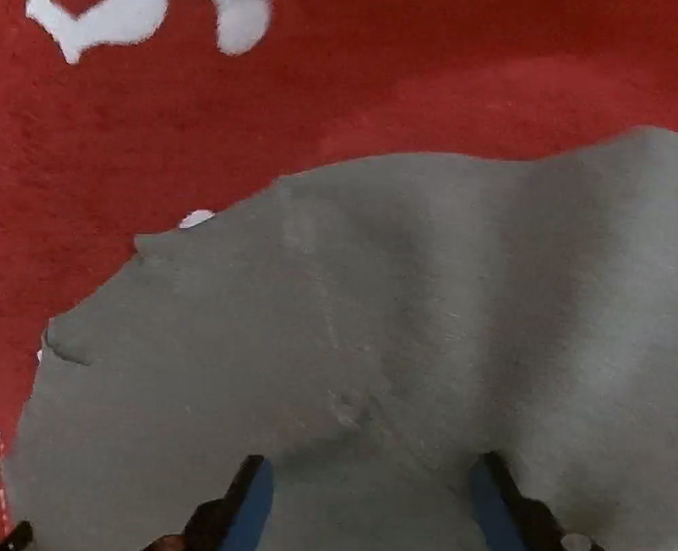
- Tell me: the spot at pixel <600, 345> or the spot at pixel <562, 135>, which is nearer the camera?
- The spot at pixel <600, 345>
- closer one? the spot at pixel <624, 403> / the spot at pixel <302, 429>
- The spot at pixel <624, 403>
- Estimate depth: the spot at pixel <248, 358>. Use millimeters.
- 170 millimeters
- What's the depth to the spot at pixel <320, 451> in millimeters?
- 145 millimeters
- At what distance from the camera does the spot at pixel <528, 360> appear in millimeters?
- 110 millimeters
